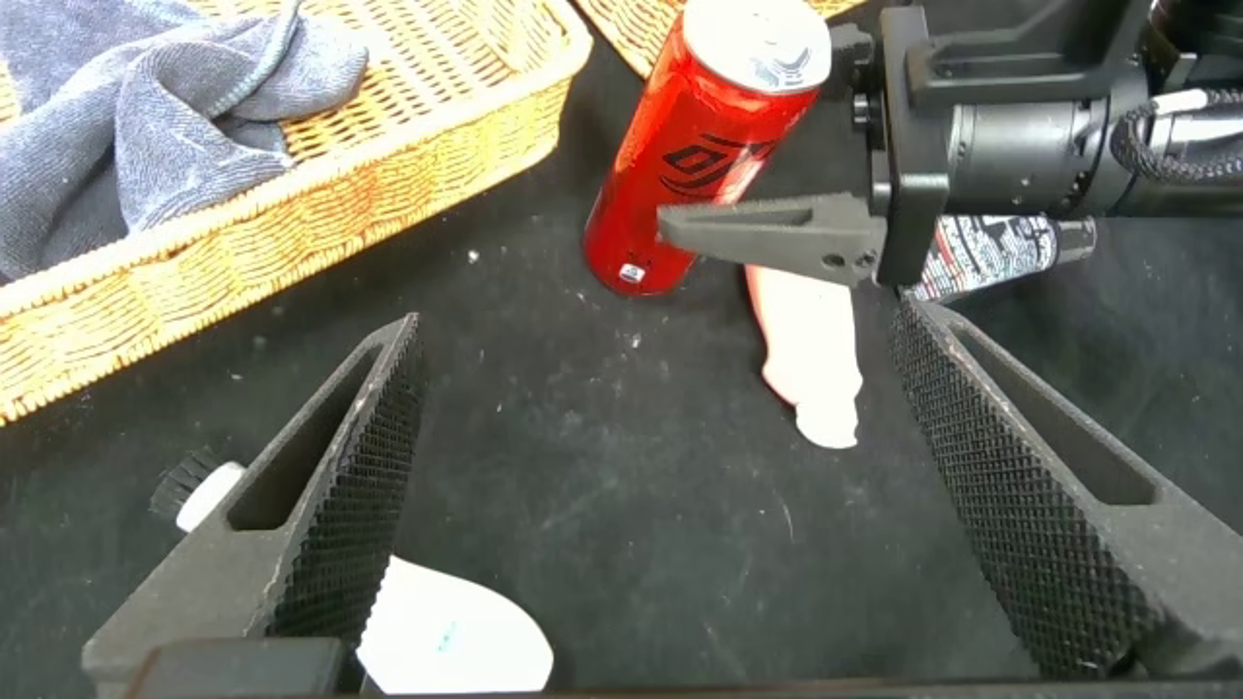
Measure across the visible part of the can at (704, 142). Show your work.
Physical size ≈ 5.1 cm
Endpoints: (637, 107), (757, 171)
Size in pixels = sqrt((757 - 637)^2 + (171 - 107)^2) = 136 px
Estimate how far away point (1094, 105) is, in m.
0.20
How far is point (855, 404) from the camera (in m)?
0.33
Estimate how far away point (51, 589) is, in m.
0.21
